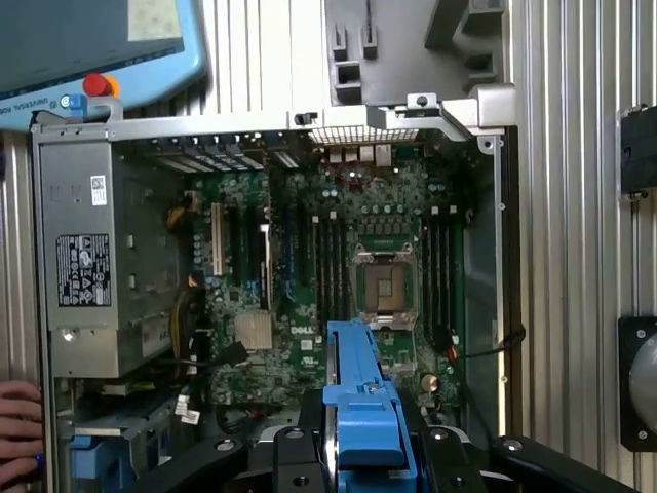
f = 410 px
Say the depth of the surface at (429,305).
Options: 220 millimeters | 473 millimeters
Answer: 473 millimeters
Guess how far the surface at (210,62) is from the lens.
Options: 2455 millimeters | 1120 millimeters | 511 millimeters
Answer: 511 millimeters
Check if the surface at (310,15) is closer to camera than the surface at (190,465).
Options: Yes | No
Answer: No
